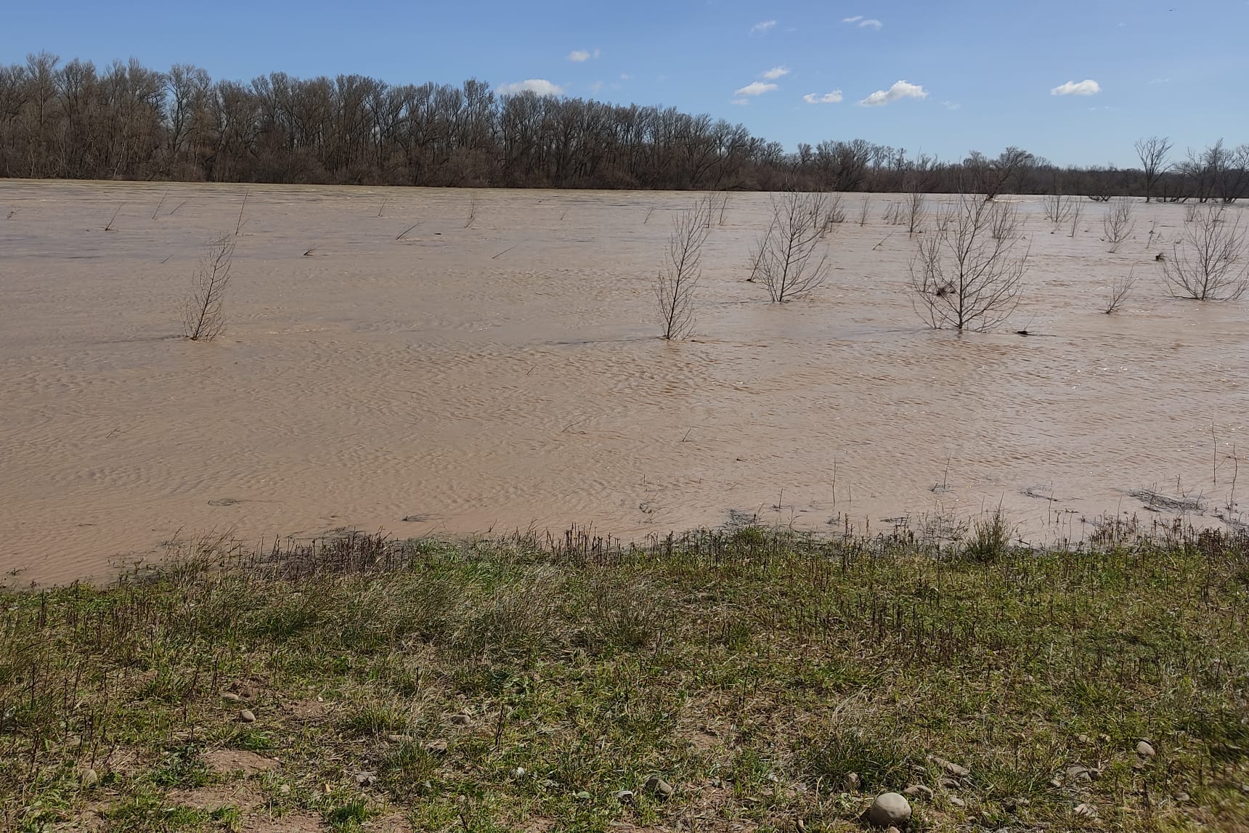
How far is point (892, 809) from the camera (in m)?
3.035
